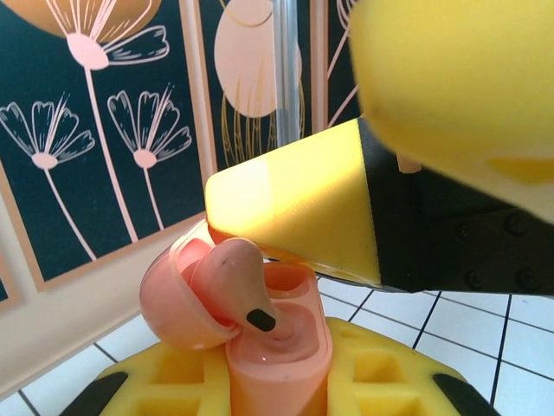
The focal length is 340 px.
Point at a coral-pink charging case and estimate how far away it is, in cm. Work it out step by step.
Position in the image: (174, 312)
Edges: (168, 248), (200, 348)
Span in pixels = √((200 - 168)² + (348 - 248)²) = 105 px
True span ≈ 1.9 cm
Depth = focal length · true span / span in pixels = 340 · 1.9 / 105 = 6.2 cm
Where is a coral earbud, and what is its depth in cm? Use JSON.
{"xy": [228, 283], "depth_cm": 6.1}
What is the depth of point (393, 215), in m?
0.119
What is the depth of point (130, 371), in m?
0.065
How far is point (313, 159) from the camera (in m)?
0.108
